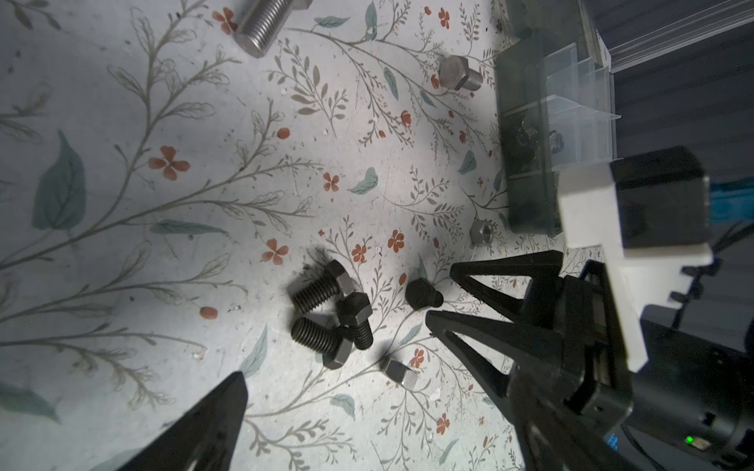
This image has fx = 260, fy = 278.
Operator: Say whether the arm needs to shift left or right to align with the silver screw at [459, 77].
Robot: right
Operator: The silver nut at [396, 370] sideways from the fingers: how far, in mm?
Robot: right by 15 millimetres
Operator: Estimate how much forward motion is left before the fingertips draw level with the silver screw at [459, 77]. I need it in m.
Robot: about 0.20 metres
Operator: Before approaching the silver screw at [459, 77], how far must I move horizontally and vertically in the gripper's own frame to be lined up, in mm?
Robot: right by 74 millimetres, up by 99 millimetres
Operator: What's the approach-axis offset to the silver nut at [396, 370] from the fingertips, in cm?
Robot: about 7 centimetres
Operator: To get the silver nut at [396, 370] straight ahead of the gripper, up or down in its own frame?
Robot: down
